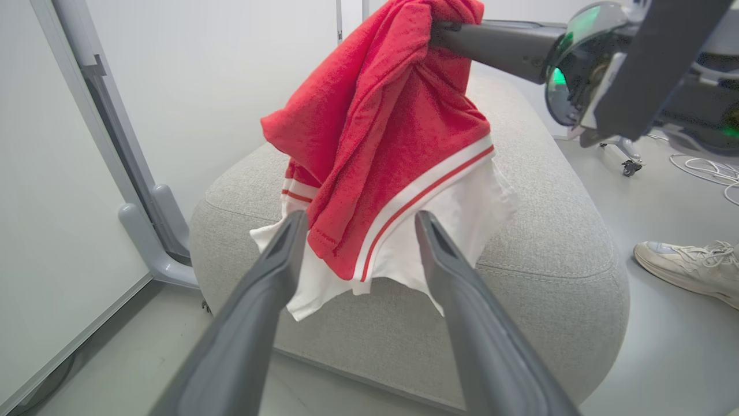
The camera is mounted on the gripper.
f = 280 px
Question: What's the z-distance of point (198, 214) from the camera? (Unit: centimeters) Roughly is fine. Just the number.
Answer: 39

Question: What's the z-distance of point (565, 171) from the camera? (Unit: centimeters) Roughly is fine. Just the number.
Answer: 39

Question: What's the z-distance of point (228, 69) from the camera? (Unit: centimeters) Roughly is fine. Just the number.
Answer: 73

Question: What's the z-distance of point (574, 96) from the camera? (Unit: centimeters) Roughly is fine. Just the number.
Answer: 13

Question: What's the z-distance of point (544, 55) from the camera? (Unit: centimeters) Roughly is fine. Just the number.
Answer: 13

